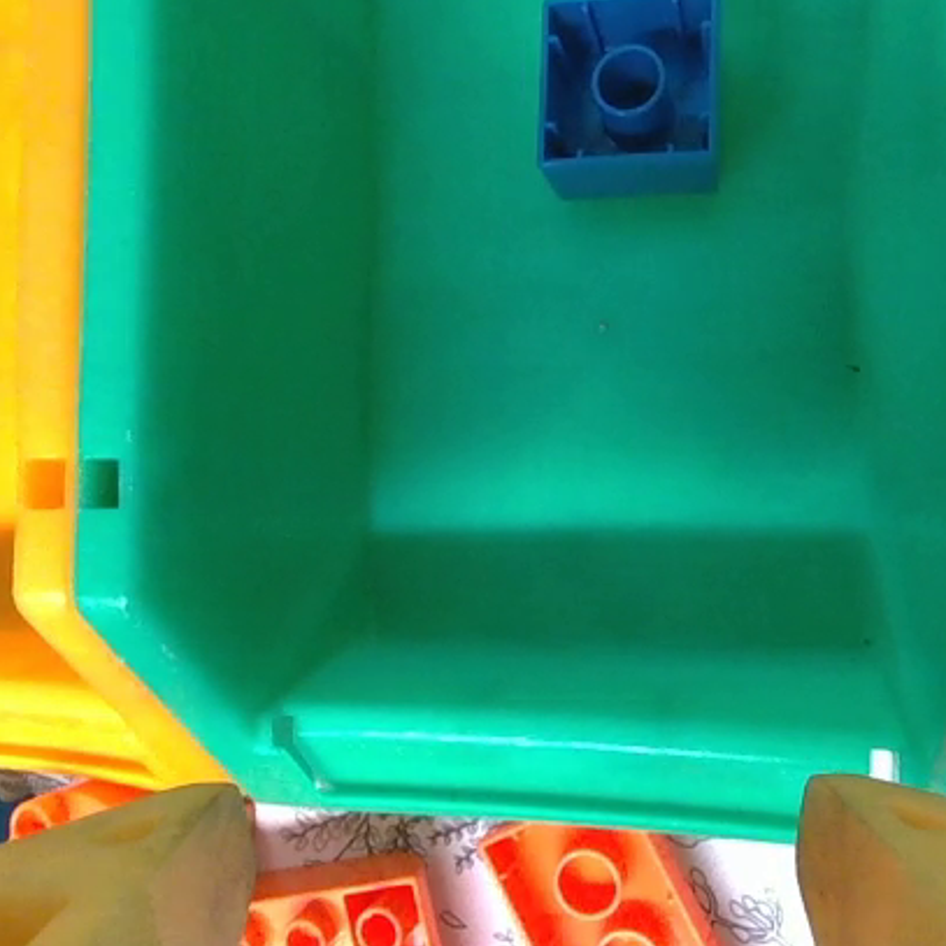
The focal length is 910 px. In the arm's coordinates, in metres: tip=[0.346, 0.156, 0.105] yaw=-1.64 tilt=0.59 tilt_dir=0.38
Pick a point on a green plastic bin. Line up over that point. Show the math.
Green plastic bin: pixel (228, 384)
Going straight down, the gripper lands at: (603, 738)
Error right in the image ≈ -0.053 m
Error up in the image ≈ 0.053 m
Image right, in the arm's axes = (cos(yaw), sin(yaw)) = (cos(-1.64), sin(-1.64)) = (-0.069, -0.998)
Image up, in the arm's axes = (-sin(yaw), cos(yaw)) = (0.998, -0.069)
Move = error right × image right + error up × image up = -0.053 × (-0.069, -0.998) + 0.053 × (0.998, -0.069) = (0.057, 0.049) m
Goal = tip + move = (0.346, 0.156) + (0.057, 0.049) = (0.403, 0.205) m
Distance to move = √(0.057² + 0.049²) = 0.075 m
Lined up before moving (within 0.02 m)? 0.075 ≥ 0.02, so no
